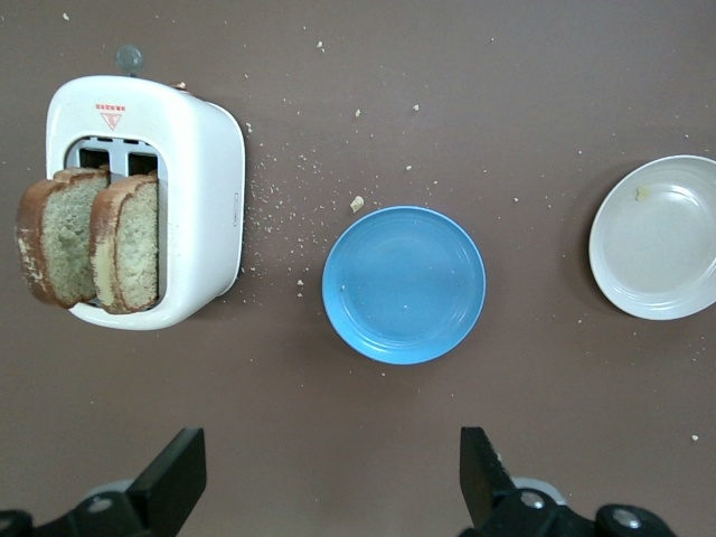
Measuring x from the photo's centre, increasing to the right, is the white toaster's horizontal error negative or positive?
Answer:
Negative.
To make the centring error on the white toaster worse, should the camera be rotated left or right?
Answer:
Right.
